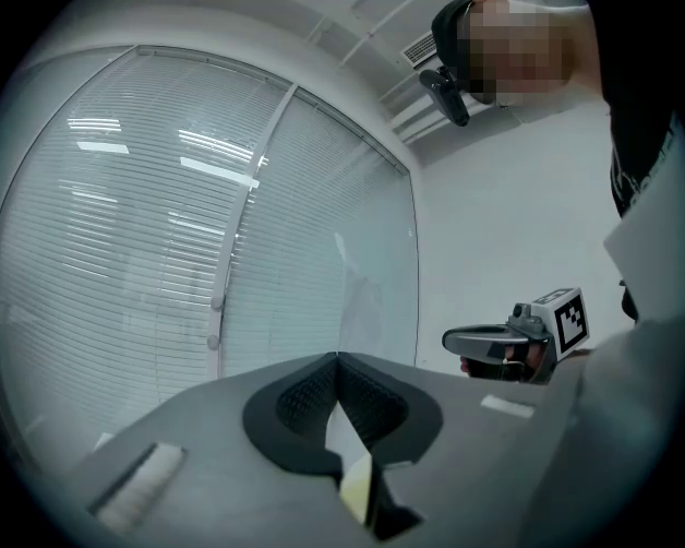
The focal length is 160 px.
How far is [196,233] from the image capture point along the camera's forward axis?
1.230ft

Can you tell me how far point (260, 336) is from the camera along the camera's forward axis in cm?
46.1

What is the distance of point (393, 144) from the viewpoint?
1179 millimetres

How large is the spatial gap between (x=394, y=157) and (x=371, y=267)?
978mm

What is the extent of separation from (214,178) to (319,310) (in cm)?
58.3

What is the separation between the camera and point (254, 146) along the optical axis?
1.615ft

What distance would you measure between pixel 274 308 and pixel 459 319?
3.660ft

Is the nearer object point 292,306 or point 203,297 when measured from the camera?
point 203,297

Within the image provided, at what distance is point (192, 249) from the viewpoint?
36.6 cm

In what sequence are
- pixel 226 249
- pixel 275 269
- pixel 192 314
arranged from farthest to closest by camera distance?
pixel 275 269
pixel 226 249
pixel 192 314

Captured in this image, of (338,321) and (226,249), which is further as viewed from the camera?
(338,321)

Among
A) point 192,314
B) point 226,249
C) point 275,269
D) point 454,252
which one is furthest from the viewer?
point 454,252

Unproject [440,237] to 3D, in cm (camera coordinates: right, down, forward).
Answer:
(77.1, -29.1, 117.8)

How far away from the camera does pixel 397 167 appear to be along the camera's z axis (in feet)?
3.906

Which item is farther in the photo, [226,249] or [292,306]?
[292,306]

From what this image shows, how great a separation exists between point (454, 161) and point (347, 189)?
1286mm

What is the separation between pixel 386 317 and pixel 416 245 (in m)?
0.637

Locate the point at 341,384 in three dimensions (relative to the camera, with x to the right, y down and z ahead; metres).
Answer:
(0.000, 0.072, 0.095)

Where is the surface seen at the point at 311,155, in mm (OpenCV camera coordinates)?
(-143, -547, 659)

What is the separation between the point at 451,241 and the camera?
1113 millimetres

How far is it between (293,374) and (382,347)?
2.710ft

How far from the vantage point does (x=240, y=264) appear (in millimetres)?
450

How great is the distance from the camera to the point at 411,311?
3.337ft
